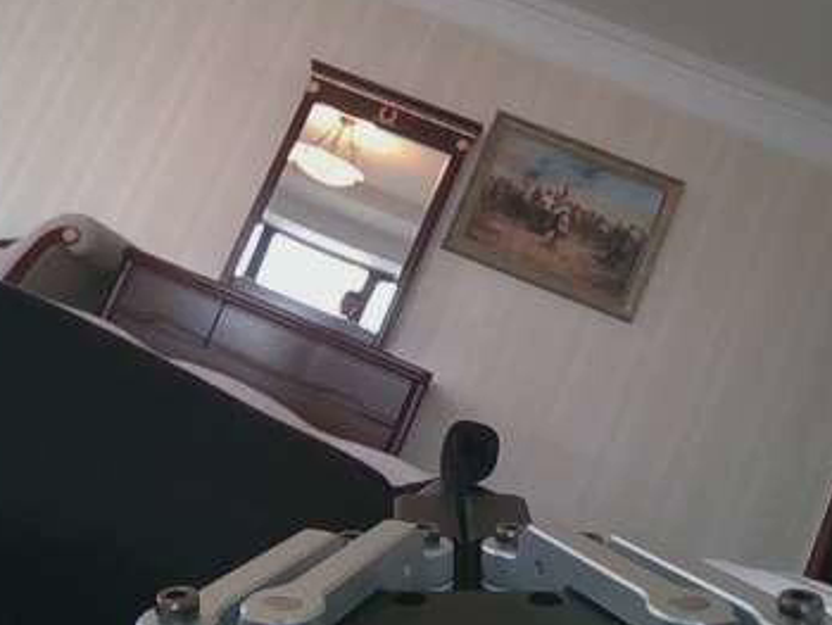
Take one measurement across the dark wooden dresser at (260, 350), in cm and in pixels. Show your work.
Physical size ≈ 113.6 cm
Opposite edges: (113, 288), (412, 416)
Apparent size = √((412 − 113)² + (416 − 288)²) = 325 px
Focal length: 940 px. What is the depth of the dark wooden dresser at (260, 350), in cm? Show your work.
Distance = focal length × physical size ÷ apparent size = 940 × 113.6 ÷ 325 = 328.6 cm
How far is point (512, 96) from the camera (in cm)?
383.0
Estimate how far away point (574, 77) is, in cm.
383.4
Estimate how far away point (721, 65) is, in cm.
375.5
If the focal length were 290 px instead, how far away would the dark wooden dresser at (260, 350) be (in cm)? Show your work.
Distance = focal length × physical size ÷ apparent size = 290 × 113.6 ÷ 325 = 101.4 cm
